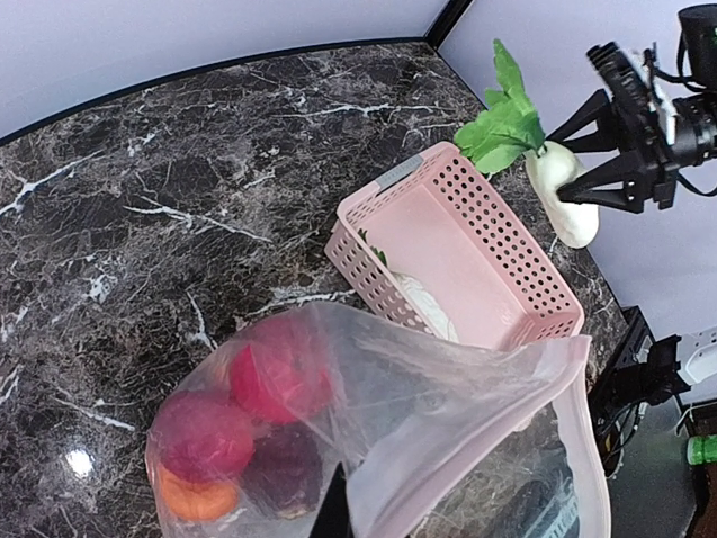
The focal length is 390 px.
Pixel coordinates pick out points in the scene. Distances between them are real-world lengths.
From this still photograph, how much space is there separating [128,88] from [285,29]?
258 millimetres

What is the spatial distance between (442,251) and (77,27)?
53.7 cm

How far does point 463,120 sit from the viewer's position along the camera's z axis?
2.075 feet

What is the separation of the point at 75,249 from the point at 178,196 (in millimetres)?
129

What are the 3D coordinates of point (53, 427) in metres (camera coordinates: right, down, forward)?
(-0.282, 0.147, 0.258)

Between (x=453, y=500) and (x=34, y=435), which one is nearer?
(x=34, y=435)

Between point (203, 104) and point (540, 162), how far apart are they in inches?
16.09

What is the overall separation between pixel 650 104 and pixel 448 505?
430 millimetres

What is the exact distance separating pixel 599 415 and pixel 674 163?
0.442m

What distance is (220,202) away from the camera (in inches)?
16.03

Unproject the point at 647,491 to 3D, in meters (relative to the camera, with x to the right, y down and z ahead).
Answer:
(0.544, 0.413, 0.496)

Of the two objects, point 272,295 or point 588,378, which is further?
point 588,378

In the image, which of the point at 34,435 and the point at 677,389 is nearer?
the point at 34,435

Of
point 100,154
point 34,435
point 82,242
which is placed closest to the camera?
point 34,435

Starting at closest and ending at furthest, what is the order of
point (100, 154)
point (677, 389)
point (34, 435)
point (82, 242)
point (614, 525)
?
point (34, 435) < point (82, 242) < point (100, 154) < point (677, 389) < point (614, 525)

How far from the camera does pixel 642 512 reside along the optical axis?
0.474 m

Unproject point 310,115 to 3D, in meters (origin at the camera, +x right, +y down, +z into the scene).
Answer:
(-0.066, -0.213, 0.504)

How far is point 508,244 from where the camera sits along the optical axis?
0.479 meters

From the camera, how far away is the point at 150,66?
1.403ft

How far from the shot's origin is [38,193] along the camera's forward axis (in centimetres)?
32.4

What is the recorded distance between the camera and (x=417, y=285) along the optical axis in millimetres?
408

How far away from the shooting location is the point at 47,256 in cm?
31.0

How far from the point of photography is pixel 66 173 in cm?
34.5
